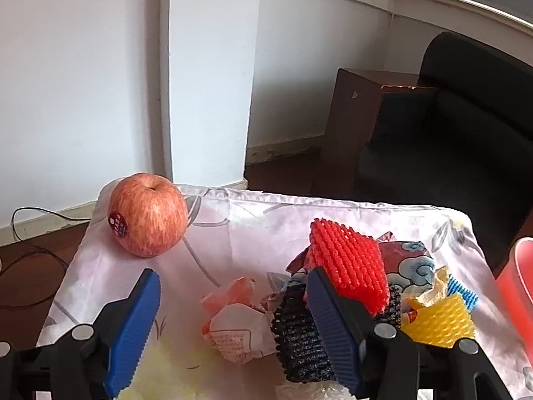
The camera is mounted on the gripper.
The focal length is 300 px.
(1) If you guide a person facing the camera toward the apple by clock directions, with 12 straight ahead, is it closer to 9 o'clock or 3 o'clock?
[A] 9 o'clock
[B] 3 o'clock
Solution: [B]
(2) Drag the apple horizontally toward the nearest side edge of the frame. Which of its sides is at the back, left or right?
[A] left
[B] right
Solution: [B]
